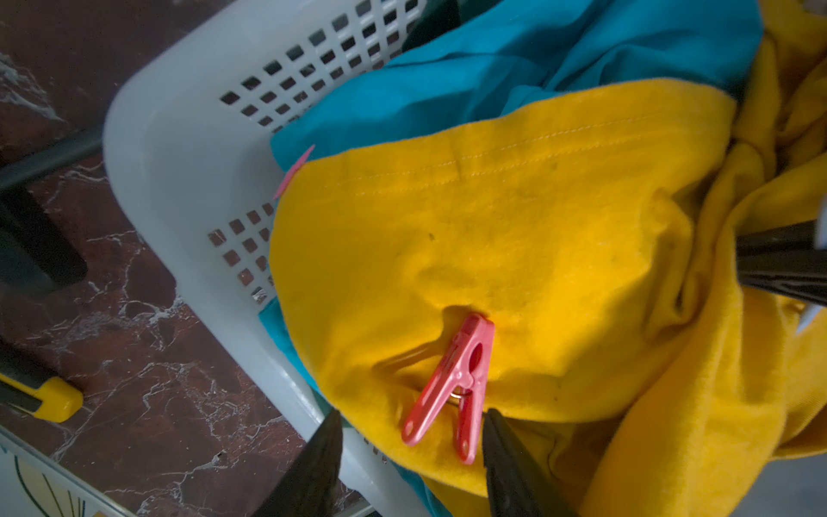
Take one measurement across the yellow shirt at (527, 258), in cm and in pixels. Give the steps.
True span ≈ 18.8 cm
Endpoints: (270, 258), (734, 258)
Apparent span = 734 - 270 = 464 px
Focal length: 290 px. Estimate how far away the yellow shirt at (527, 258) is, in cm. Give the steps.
Depth = focal length × true span / apparent span = 290 × 18.8 / 464 = 11.8 cm
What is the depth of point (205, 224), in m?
0.126
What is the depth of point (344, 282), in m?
0.116
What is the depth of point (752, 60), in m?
0.126
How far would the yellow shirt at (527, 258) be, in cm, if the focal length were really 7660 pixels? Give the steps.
Depth = focal length × true span / apparent span = 7660 × 18.8 / 464 = 310.4 cm
